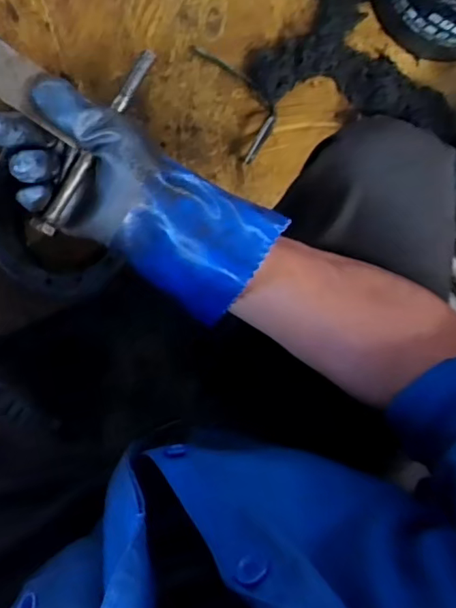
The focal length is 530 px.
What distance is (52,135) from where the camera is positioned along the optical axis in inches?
14.26

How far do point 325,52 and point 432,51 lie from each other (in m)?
0.205

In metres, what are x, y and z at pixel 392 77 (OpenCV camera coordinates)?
(0.274, -0.385, 0.912)

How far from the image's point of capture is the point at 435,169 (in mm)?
438

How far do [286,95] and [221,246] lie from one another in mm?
651

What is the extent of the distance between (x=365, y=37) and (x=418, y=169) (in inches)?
24.97

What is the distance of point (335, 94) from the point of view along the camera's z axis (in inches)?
35.69

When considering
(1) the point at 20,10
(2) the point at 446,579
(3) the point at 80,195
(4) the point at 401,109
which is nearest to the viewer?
(2) the point at 446,579

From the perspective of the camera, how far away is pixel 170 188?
0.358 metres

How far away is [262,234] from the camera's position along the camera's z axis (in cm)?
36.7

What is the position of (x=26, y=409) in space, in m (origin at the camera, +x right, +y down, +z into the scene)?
(-0.294, 0.151, 0.747)

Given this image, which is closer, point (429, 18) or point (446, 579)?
point (446, 579)

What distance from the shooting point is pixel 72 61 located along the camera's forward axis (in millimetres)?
816

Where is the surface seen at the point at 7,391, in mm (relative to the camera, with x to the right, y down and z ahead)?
(-333, 129, 771)

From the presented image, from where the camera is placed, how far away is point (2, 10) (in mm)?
794

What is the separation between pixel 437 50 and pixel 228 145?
0.397m

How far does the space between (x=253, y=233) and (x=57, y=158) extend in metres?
0.153

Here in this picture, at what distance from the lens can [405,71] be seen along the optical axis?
3.112ft

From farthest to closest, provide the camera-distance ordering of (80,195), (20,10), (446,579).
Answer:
(20,10), (80,195), (446,579)

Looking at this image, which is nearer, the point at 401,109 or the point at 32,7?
the point at 32,7

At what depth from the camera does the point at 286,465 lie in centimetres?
40.4

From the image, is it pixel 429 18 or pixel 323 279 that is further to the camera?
pixel 429 18

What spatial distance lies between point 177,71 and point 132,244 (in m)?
0.585
